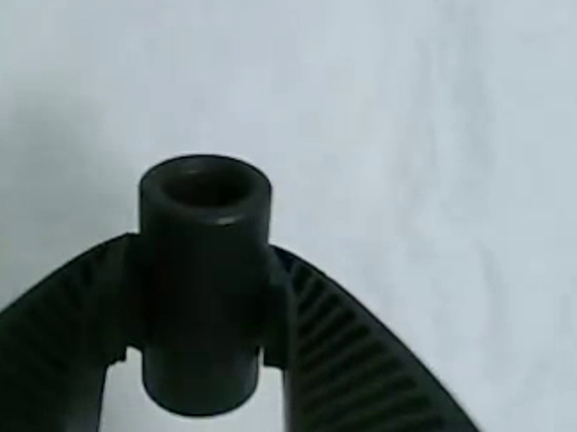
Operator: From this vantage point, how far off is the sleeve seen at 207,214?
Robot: 11.4 centimeters.
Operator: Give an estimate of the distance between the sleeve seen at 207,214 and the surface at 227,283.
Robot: 1.2 centimeters.
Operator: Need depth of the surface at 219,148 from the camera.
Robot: 17.5 centimeters.
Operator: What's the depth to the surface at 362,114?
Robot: 18.1 centimeters.
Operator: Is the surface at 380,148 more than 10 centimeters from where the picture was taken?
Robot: Yes.
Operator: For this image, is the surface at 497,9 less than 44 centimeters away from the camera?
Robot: Yes.
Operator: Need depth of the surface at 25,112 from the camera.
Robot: 17.0 centimeters.
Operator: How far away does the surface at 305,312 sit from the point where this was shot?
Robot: 11.8 centimeters.
